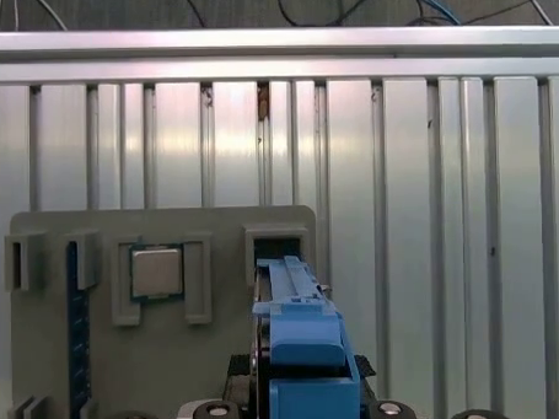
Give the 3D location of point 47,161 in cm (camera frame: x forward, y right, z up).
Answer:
(33.3, -16.2, 3.3)

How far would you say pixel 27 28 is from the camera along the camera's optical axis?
3.772ft

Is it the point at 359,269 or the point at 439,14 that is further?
the point at 439,14

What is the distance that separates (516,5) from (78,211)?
4.098 ft

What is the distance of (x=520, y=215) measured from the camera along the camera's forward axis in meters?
0.349

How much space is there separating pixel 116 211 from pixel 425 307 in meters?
0.224

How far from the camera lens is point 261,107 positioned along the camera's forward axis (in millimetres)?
342

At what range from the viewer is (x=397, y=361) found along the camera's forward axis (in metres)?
0.345

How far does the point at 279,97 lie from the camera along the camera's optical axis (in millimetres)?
340

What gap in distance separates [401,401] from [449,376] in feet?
0.123

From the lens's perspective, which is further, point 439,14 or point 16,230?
point 439,14

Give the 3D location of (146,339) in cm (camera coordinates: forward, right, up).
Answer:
(32.8, -8.9, -8.7)

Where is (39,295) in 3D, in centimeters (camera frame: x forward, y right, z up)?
(32.4, -16.1, -5.8)

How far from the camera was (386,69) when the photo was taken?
342 mm

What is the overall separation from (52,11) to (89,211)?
3.439 feet

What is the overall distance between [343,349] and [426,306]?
9.58 inches

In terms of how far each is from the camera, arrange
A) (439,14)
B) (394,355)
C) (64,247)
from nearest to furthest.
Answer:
1. (64,247)
2. (394,355)
3. (439,14)

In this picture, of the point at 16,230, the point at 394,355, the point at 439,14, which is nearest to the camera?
the point at 16,230

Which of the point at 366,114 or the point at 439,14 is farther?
the point at 439,14

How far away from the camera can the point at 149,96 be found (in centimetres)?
34.0

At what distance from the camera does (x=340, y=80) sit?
343mm

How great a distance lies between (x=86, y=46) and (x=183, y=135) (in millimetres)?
93

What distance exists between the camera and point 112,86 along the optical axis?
1.094 feet
